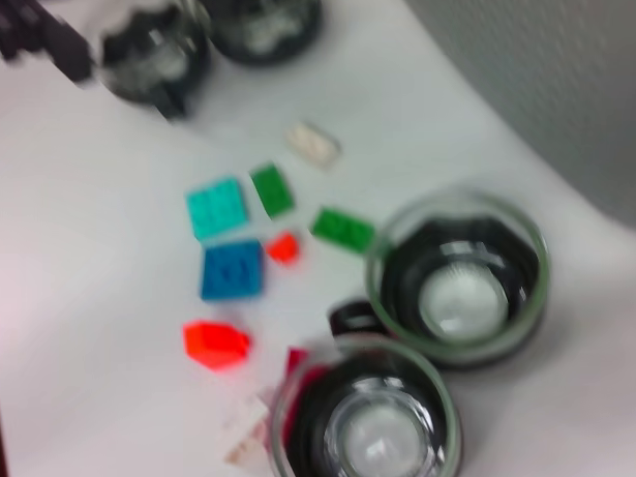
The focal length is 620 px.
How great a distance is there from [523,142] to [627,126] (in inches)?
3.98

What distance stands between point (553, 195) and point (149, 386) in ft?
0.749

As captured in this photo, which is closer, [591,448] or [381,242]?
[591,448]

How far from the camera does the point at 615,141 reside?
0.244m

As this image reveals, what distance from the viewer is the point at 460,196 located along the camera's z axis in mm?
295

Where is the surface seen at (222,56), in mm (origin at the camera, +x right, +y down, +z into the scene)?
(-61, -117, 405)

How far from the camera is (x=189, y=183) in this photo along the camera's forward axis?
0.384 metres

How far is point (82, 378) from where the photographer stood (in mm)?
342

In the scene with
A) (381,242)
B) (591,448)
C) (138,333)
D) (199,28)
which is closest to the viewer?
(591,448)

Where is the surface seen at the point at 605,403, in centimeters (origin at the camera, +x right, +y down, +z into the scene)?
(12.2, 7.0, 26.7)

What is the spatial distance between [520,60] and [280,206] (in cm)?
14.5

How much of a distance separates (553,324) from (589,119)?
0.094 m

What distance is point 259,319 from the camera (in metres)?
0.329

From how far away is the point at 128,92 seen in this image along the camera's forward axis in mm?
395

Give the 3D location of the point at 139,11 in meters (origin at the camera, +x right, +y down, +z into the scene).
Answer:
(-0.118, -0.149, 0.418)

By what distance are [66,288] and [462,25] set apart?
0.868 feet

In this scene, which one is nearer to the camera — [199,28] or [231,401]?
[231,401]

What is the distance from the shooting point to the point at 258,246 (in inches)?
13.33

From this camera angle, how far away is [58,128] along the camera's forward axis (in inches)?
17.27

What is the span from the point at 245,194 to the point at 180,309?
77 millimetres

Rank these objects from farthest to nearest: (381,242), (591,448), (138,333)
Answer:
1. (138,333)
2. (381,242)
3. (591,448)

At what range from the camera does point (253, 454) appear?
296 mm

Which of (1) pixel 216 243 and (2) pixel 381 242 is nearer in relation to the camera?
(2) pixel 381 242
